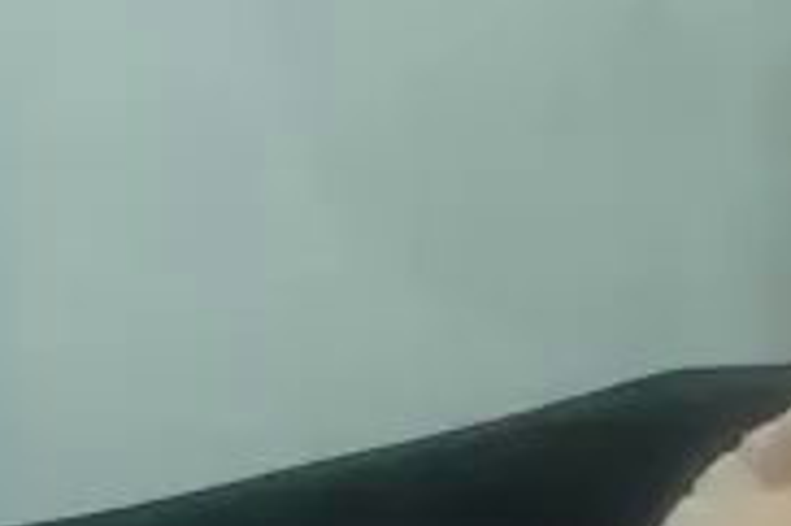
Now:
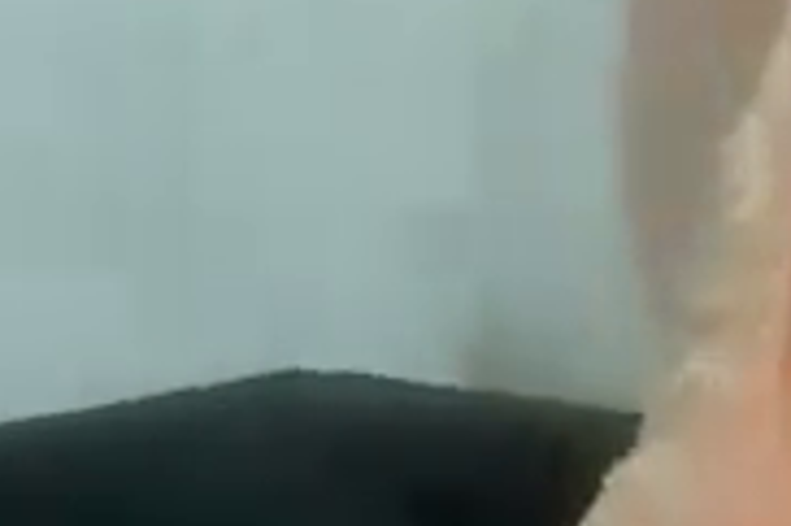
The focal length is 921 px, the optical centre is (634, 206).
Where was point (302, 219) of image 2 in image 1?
[671, 233]
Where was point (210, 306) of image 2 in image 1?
[604, 317]
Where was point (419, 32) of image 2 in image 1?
[743, 58]
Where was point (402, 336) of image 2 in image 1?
[767, 329]
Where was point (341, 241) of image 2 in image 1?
[706, 249]
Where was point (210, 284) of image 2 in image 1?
[602, 298]
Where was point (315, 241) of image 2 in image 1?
[685, 251]
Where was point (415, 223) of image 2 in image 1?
[766, 227]
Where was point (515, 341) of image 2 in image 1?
out of view
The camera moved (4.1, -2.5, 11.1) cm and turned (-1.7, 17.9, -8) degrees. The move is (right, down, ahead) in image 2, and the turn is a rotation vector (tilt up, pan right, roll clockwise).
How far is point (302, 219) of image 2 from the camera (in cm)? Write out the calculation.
Match in image 1: (671, 233)
Lens distortion: too large to triangulate
Depth by eye: about 74.0 cm
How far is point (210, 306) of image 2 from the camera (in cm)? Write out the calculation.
Match in image 1: (604, 317)
Lens distortion: too large to triangulate
Depth by eye: about 65.6 cm
